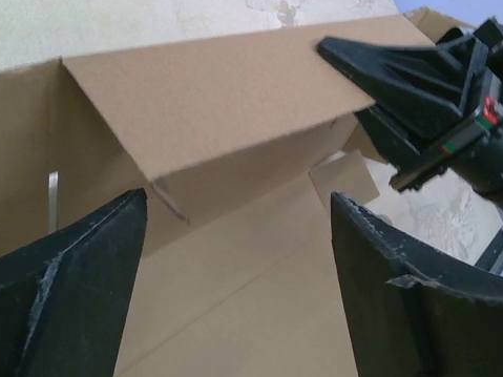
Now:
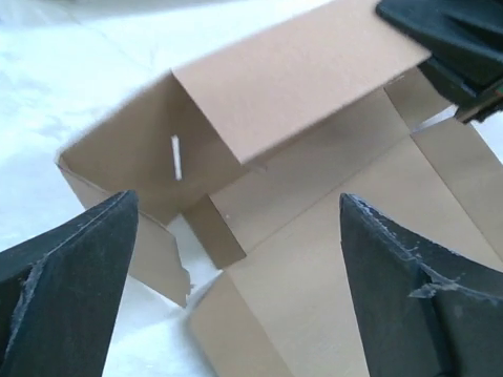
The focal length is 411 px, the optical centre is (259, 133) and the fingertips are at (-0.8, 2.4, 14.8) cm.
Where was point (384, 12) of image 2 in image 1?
[328, 50]
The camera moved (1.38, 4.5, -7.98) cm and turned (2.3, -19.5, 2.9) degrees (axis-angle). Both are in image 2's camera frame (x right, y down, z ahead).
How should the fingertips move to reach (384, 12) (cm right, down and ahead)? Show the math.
In image 1: (328, 50)
Lens distortion: small
Without the rotation = (328, 50) rotated by (-2.3, 19.5, -2.9) degrees = (481, 50)
Parallax in x = 481 - 384 = 97 px
Pixels from centre = 481 - 259 = 222 px
Depth = (focal length * move right - pixels from centre * move ahead) / parallax = (411 * 1.38 - 222 * (-7.98)) / 97 = (567.18 - (-1771.56)) / 97 = 2338.74 / 97 = 24.1 cm
Right of the camera = (x - centre x) * depth / focal length = (384 - 259) * 24.1 / 411 = 7.3 cm
Down from the camera = (y - centre y) * depth / focal length = (12 - 133) * 24.1 / 411 = -7.1 cm
Offset = (right, down, depth) - fingertips = (7.3, -7.1, 24.1) - (-0.8, 2.4, 14.8) = (8.1, -9.5, 9.3) cm
Between the fingers? no
